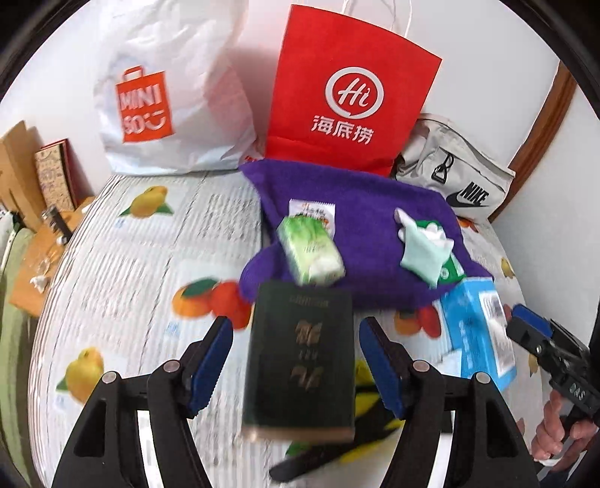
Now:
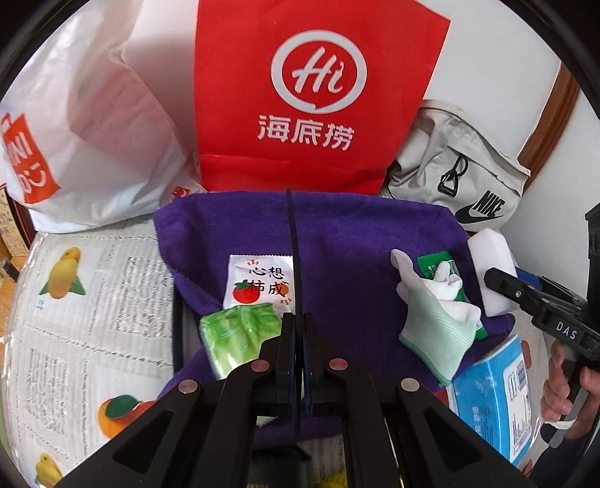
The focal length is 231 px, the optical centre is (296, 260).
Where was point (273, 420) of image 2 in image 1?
[323, 283]
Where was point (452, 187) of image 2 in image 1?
[442, 176]
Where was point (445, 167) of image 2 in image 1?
[437, 162]
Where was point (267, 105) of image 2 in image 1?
[320, 109]
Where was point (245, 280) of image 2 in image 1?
[301, 213]
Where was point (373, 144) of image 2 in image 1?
[385, 141]
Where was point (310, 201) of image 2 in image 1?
[342, 174]
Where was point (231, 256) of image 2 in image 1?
[291, 199]
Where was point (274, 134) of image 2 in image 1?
[322, 128]
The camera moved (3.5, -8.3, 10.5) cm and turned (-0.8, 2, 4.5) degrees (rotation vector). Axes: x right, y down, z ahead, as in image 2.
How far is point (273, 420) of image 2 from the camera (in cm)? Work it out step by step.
In image 1: (323, 283)
Lens distortion: too large to triangulate
Depth ≈ 11.9 cm
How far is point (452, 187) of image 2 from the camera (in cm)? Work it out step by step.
In image 1: (442, 176)
Lens distortion: too large to triangulate
Depth ≈ 25.8 cm
